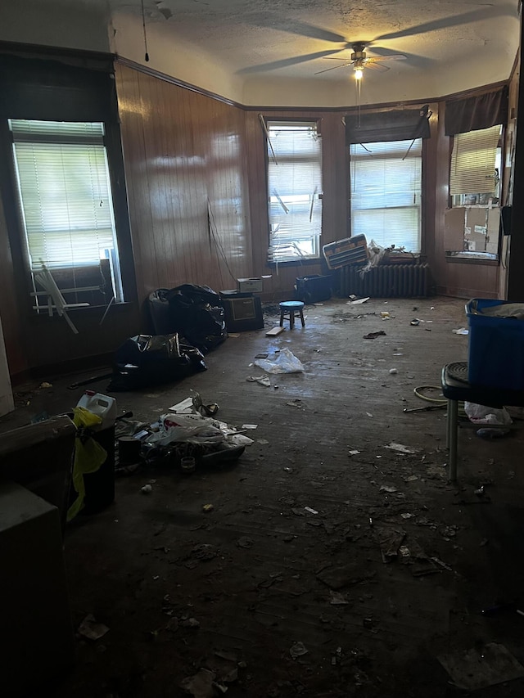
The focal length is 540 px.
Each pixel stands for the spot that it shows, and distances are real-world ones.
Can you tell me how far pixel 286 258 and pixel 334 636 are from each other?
7.17m

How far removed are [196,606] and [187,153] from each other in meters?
5.40

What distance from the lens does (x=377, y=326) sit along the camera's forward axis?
6.52m

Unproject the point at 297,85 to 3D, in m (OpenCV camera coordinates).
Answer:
(0.54, -3.97, 8.12)

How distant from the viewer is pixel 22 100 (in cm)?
459

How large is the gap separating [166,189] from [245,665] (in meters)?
5.12

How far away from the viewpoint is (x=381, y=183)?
858 centimetres

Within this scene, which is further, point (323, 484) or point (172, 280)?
point (172, 280)

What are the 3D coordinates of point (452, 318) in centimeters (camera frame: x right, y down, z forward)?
(239, -38, 677)

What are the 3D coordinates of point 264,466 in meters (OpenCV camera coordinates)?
(0.02, 0.66, 3.05)

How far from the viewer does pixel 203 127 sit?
6.61 metres

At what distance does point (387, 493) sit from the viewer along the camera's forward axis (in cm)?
269

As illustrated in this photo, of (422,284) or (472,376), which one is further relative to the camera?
(422,284)

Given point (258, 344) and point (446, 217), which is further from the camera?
point (446, 217)

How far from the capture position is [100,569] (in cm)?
217

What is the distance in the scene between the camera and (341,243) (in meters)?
8.56

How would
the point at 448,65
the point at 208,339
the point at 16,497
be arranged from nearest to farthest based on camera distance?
the point at 16,497 → the point at 208,339 → the point at 448,65

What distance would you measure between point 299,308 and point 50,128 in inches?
126

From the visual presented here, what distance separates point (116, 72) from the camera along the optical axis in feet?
16.5

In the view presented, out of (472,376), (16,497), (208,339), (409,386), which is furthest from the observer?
(208,339)

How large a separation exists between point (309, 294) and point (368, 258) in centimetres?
126

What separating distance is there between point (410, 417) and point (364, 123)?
6.24 meters

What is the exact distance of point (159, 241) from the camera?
5816 millimetres
